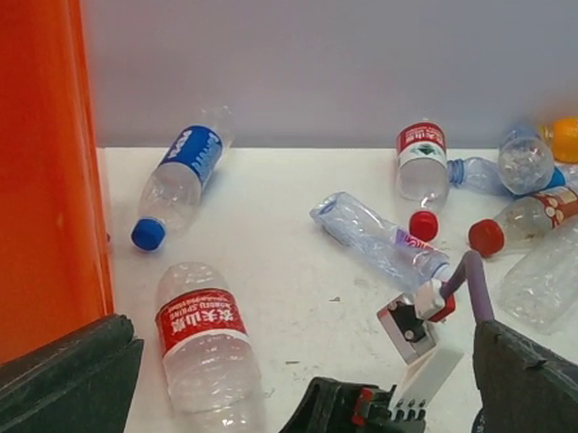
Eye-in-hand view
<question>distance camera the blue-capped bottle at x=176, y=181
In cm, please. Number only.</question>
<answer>60.8</answer>
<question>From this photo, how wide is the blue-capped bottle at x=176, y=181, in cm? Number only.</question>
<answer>5.2</answer>
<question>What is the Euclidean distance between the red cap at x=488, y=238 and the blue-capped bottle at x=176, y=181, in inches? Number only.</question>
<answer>13.7</answer>
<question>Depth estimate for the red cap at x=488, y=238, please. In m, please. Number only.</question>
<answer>0.629</answer>
